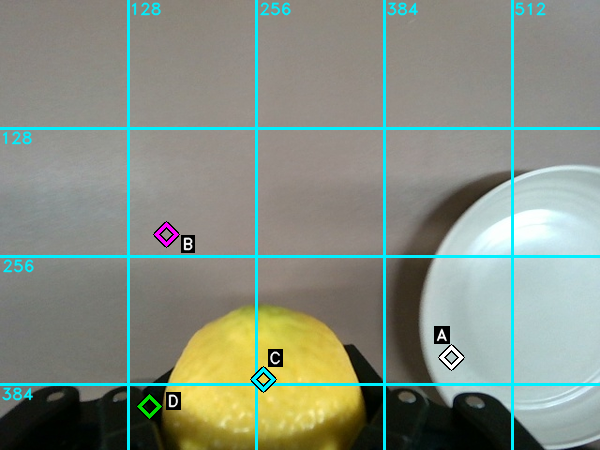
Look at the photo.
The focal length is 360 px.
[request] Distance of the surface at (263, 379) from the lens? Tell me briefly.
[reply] 10.1cm.
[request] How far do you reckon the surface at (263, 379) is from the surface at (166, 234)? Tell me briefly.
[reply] approx 16.8cm
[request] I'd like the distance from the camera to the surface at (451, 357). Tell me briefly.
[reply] That's 25.0cm.
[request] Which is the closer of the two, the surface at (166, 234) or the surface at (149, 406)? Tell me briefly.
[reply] The surface at (149, 406) is nearer.
